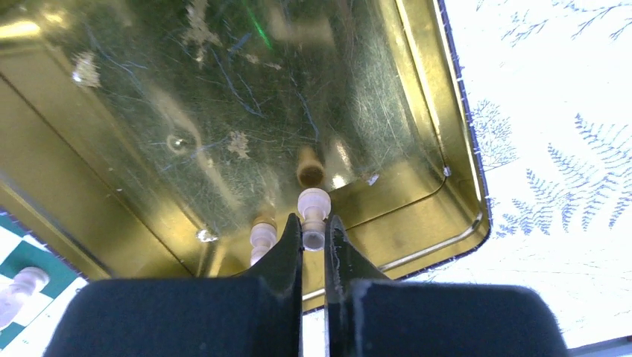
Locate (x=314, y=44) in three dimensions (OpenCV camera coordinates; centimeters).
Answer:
(-0.2, -6.2, 14.3)

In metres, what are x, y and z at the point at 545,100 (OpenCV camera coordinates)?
(0.119, -0.043, 0.168)

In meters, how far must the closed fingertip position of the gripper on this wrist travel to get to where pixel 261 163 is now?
0.046

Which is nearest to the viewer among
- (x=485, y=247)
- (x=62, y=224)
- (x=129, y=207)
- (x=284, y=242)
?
(x=284, y=242)

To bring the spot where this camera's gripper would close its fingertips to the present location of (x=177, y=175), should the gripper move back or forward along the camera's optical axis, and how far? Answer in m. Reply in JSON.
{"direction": "forward", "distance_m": 0.022}

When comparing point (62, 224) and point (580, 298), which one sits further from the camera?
point (580, 298)

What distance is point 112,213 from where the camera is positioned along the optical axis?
16.7cm

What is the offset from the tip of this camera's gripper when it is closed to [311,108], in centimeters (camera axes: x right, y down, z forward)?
(-0.3, -5.5, 0.9)

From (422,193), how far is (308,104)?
0.085 m

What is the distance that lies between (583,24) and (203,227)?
221mm

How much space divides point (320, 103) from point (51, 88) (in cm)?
12.4

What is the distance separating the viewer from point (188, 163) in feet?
0.553

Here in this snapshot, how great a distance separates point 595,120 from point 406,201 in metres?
0.111

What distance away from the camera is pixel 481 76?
15.9 cm

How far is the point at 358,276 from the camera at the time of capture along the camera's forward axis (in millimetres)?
79

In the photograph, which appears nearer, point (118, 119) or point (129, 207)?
point (118, 119)

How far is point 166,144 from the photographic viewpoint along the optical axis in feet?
0.533

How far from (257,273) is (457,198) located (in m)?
0.122

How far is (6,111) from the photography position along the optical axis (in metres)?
0.148

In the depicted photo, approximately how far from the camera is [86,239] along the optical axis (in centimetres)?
14.3

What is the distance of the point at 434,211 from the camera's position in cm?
17.5

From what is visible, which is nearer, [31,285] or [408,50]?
[408,50]

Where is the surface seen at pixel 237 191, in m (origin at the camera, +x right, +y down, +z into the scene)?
(-0.045, 0.005, 0.179)

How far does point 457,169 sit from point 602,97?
9.1 centimetres

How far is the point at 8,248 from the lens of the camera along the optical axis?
190 mm

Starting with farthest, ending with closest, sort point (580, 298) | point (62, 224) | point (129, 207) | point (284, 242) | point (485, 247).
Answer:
point (580, 298) → point (485, 247) → point (129, 207) → point (62, 224) → point (284, 242)

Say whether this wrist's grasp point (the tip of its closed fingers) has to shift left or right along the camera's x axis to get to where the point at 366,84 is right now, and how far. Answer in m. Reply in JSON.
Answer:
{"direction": "right", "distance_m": 0.023}
